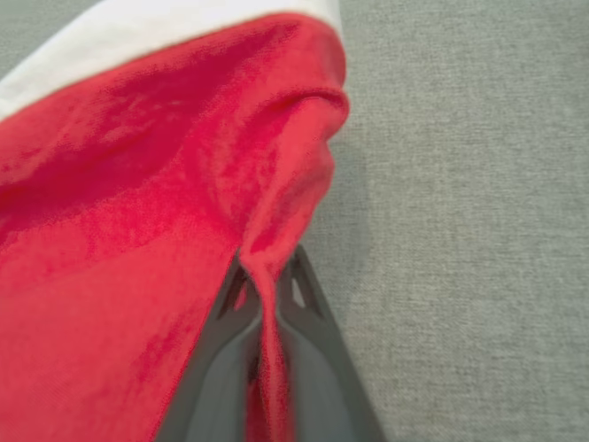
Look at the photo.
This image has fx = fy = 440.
Work out how much farther the point at [511, 81] lies from the camera than the point at [391, 345] does.
=> 1.7 inches
Work out how much farther the point at [406, 27] lies from the camera than the point at [494, 391] does.
=> 3.0 inches
Need depth of the point at [584, 394] from the camera.
=> 5.4 inches
how far away is the point at [526, 367] from the camera in this shot
=> 5.6 inches
What's the distance from my viewpoint to the point at [542, 280]?
=> 6.1 inches
Let me check the distance from the point at [526, 367] to the point at [511, 81].
=> 4.6 inches
